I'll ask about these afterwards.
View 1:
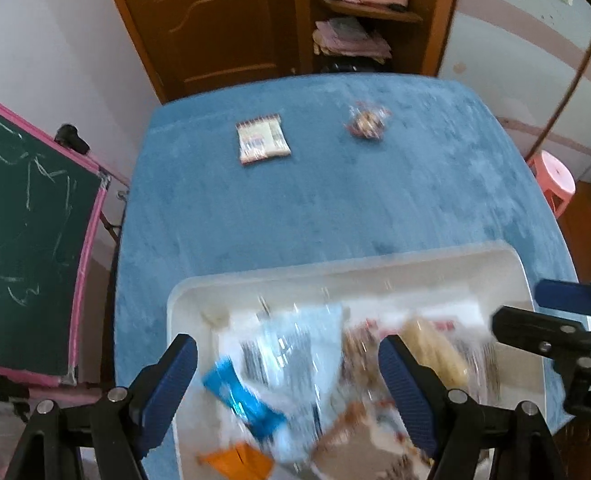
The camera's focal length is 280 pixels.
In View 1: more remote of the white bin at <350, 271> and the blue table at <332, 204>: The blue table
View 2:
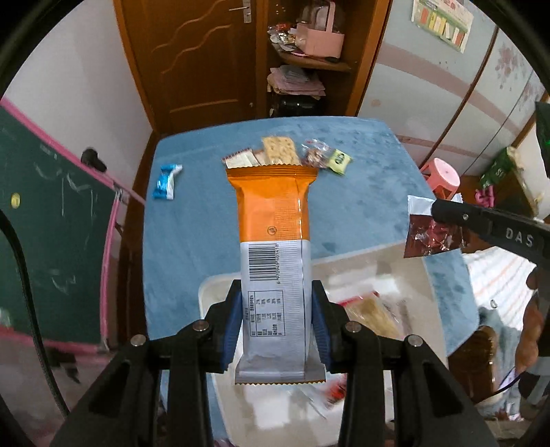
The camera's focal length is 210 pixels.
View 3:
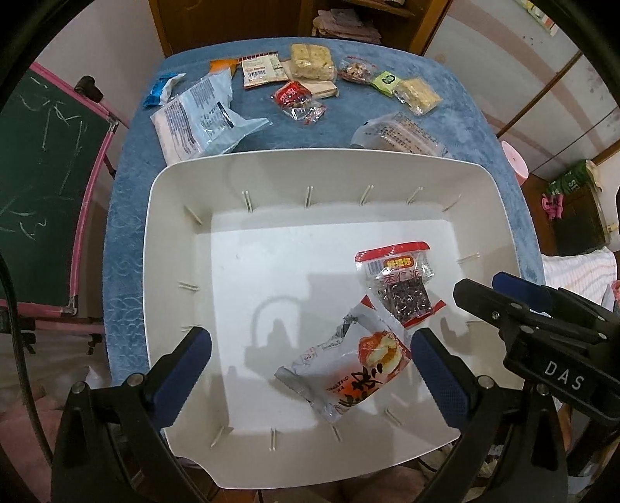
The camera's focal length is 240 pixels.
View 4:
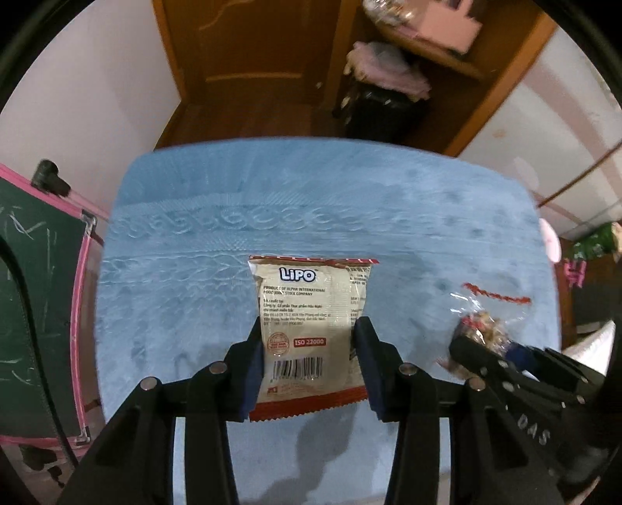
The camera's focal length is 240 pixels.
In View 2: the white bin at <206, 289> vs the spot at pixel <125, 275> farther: The spot at pixel <125, 275>
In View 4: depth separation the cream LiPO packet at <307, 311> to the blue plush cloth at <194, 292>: 8.8 centimeters
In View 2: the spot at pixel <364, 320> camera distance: 23.1 centimeters
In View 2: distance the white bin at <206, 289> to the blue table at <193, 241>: 13.8 centimeters
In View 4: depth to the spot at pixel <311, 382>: 10.7 centimeters
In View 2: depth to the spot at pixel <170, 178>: 38.1 centimeters
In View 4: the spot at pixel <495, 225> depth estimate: 24.8 centimeters
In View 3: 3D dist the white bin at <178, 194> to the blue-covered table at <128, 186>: 12.8 centimeters
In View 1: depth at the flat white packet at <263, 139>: 37.2 centimeters
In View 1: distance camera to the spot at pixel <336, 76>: 46.5 centimeters
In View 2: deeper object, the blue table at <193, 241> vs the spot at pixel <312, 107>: The spot at pixel <312, 107>
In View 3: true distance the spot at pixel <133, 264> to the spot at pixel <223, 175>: 14.8 centimeters
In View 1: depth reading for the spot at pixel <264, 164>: 36.5 centimeters
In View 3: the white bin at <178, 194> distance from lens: 17.9 centimeters
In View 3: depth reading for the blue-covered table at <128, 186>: 22.5 centimeters
